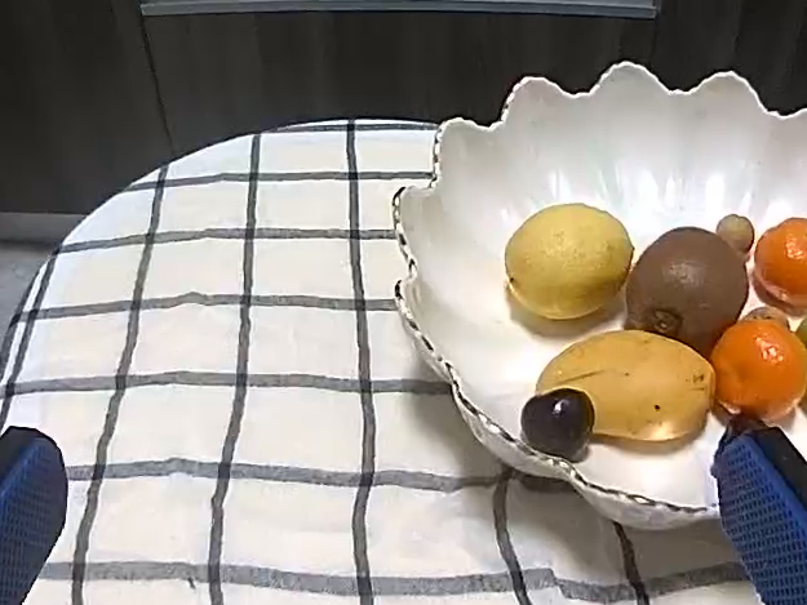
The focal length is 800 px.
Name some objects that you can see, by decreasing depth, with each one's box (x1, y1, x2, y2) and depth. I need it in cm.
yellow lemon: [504, 203, 633, 320], 35.2 cm
brown kiwi: [625, 227, 749, 356], 33.7 cm
dark purple fruit: [520, 388, 595, 462], 30.0 cm

